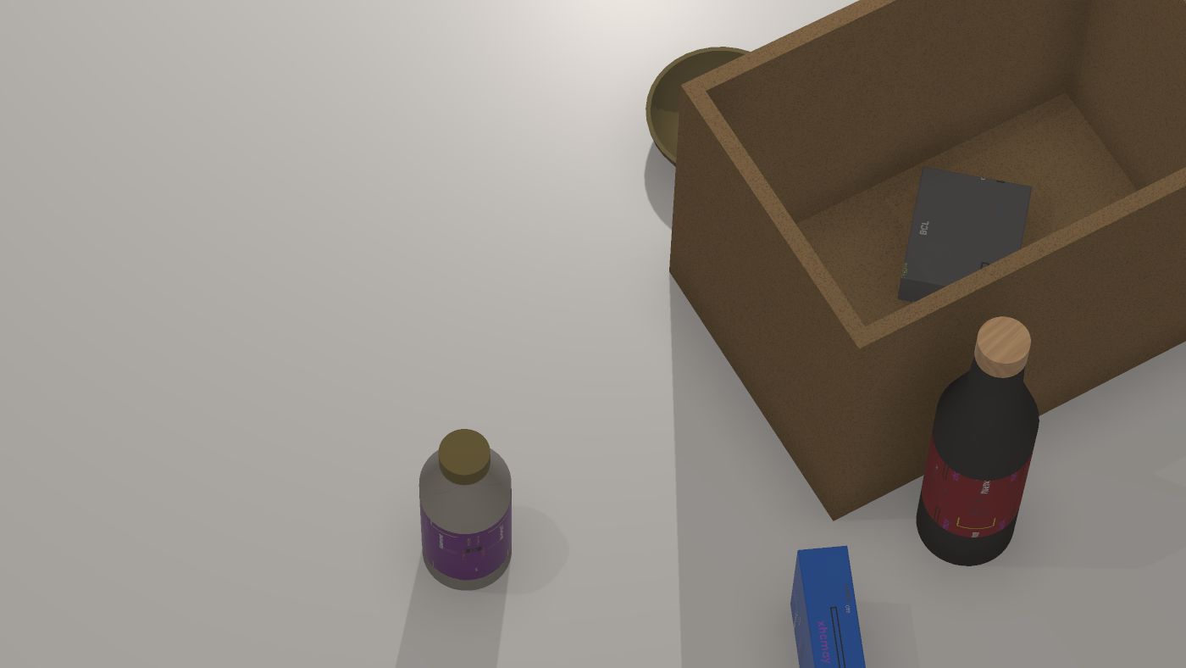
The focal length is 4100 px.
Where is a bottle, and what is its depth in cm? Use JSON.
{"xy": [466, 512], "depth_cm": 238.7}
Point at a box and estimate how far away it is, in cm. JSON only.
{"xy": [960, 229], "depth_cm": 256.0}
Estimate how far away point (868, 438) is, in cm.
241.9
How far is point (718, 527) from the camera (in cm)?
249.4
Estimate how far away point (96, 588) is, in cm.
246.8
